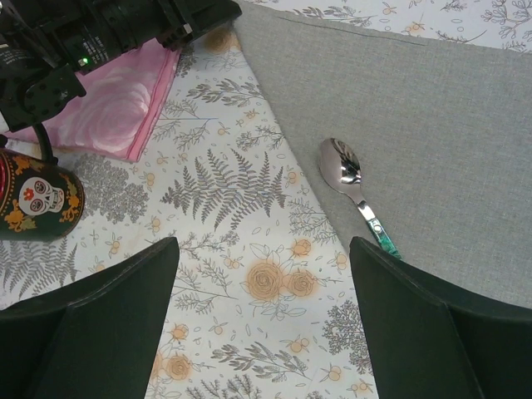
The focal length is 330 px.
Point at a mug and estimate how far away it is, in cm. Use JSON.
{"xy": [41, 194], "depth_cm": 37.0}
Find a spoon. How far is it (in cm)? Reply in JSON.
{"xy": [338, 161], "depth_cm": 34.7}
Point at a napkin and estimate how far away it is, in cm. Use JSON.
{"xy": [111, 120], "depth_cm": 42.6}
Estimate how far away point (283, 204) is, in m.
0.377
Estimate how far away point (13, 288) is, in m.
0.434
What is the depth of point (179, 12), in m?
0.345
